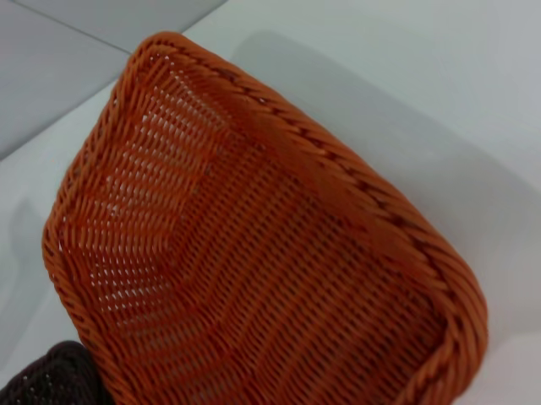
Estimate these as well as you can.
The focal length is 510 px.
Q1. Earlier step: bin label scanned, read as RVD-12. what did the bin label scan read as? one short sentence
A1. The bin label read RVD-12.

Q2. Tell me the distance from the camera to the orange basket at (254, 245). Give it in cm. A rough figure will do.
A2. 37 cm

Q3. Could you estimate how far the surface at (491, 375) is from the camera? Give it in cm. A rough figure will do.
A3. 26 cm

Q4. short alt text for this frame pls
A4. Orange woven basket on white surface

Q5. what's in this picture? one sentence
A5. An orange-red woven basket sits on a white surface, with a dark, textured object partly visible at the lower left corner.

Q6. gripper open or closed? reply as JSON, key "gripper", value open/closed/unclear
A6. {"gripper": "unclear"}

